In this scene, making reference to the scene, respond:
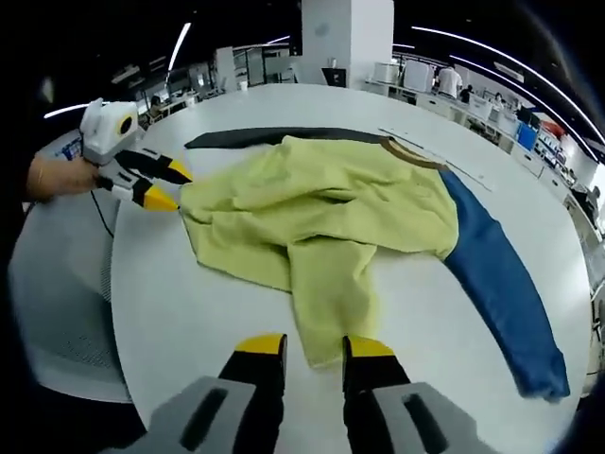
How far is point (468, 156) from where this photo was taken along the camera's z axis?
0.340 metres

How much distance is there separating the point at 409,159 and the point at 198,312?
0.350m

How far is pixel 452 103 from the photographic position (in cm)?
137.4

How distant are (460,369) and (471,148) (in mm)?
586

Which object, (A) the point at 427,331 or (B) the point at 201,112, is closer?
(A) the point at 427,331

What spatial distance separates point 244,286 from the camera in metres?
0.150

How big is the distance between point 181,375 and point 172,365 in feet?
0.040

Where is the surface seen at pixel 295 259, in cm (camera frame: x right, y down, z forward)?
(-1.3, 1.3, 15.3)

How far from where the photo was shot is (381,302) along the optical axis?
0.139 metres

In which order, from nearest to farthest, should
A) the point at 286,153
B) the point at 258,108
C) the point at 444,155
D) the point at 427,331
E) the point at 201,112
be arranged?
the point at 427,331 < the point at 286,153 < the point at 444,155 < the point at 258,108 < the point at 201,112

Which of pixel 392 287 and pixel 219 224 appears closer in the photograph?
pixel 392 287

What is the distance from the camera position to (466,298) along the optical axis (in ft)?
0.443

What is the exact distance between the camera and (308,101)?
0.608 metres

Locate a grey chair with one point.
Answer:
(57, 312)

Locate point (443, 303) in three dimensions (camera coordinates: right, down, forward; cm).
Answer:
(11.0, 5.1, 13.5)

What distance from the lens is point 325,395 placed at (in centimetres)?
9.8

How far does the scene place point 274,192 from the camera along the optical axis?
19.8cm

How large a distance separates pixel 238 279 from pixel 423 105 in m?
2.423
